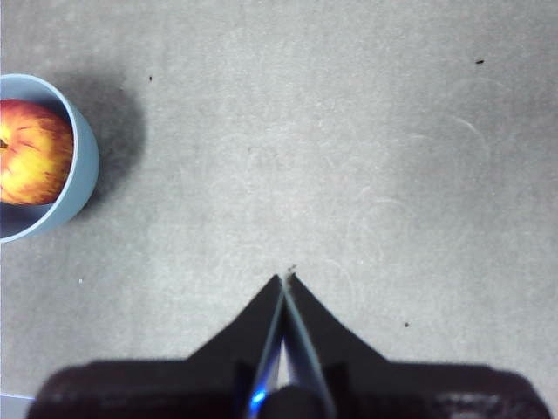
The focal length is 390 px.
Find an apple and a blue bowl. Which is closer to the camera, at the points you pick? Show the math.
Apple: pixel (36, 137), depth: about 26.5 cm
Blue bowl: pixel (20, 220), depth: about 30.6 cm
Depths: 26.5 < 30.6
Closer: apple
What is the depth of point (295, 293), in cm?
11.3
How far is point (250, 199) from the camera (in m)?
0.292
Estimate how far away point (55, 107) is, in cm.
29.7
